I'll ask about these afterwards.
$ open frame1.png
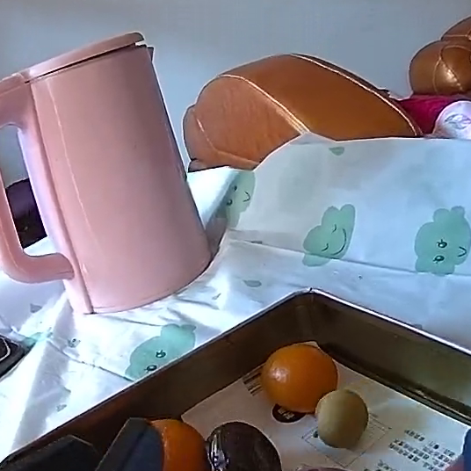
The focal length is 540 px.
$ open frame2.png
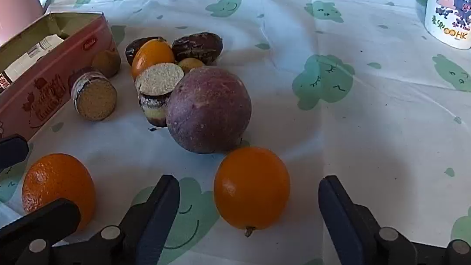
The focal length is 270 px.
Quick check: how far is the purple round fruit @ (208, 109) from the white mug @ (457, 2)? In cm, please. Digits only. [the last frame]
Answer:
29.8
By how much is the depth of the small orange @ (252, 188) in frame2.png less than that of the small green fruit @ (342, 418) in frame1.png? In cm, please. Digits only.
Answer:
13.9
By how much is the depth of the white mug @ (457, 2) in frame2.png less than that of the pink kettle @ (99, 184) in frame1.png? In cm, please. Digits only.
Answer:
18.1
